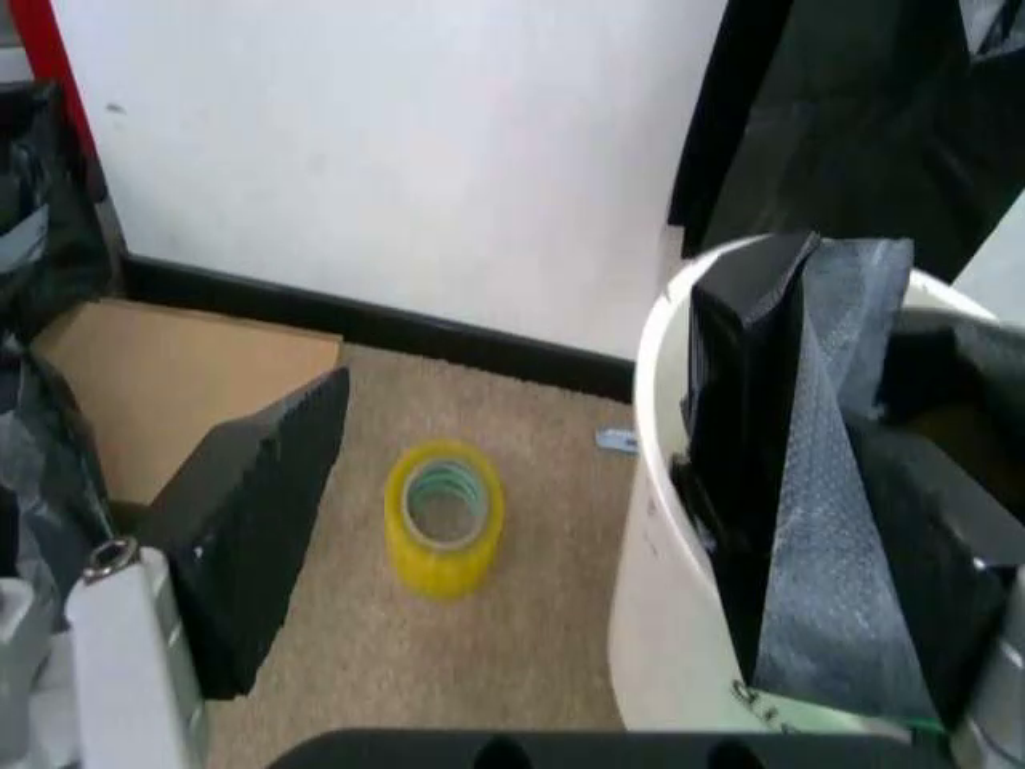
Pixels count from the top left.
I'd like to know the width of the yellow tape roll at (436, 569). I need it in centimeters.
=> Probably around 11.5 cm.
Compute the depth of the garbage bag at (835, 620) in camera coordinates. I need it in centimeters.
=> I'd estimate 9.1 cm.
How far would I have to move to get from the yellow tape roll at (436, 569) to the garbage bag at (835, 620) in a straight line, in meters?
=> I'd say 0.438 m.
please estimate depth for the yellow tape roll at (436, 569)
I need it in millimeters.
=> Looks like 498 mm.
